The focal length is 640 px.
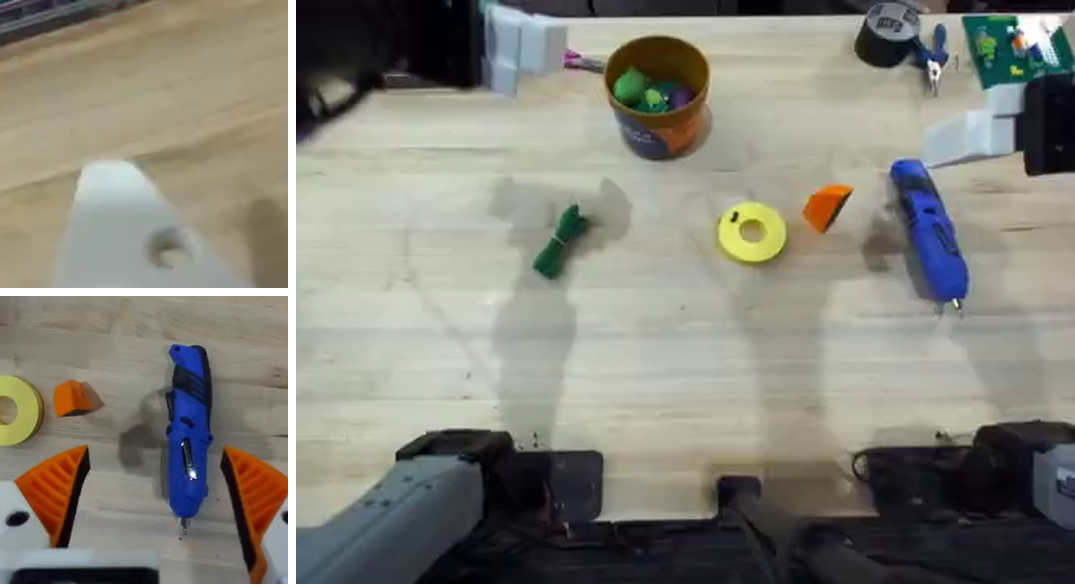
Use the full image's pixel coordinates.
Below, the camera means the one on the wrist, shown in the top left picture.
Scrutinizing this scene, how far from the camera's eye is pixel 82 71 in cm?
53.9

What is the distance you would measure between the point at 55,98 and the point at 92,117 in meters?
0.04

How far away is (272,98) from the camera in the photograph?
0.48 metres

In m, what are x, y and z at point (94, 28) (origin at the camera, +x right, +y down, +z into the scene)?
(-0.040, -0.096, 0.547)

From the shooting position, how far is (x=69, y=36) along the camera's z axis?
55.2 cm

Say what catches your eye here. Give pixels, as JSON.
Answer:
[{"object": "bare white holder", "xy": [135, 281]}]

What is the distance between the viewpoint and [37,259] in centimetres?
50.2

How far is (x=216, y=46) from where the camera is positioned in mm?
508

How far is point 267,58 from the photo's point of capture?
492 mm

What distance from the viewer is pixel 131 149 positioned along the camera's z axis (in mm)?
506

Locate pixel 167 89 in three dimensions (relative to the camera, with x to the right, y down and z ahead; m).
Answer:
(0.019, -0.043, 0.511)

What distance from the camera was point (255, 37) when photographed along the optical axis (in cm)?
50.0
